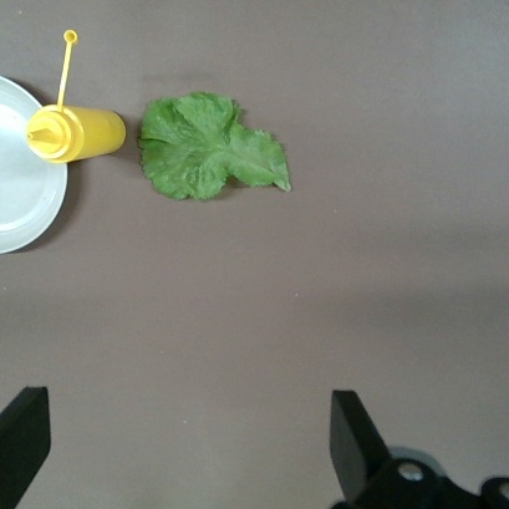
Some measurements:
In a Ken Burns effect going from the yellow plastic squeeze bottle near (64,133) to the lettuce near (196,143), does the view drift right or left?
right
Turned a quarter turn counterclockwise, would the lettuce near (196,143) sit above the yellow plastic squeeze bottle near (64,133) in the picture?
yes
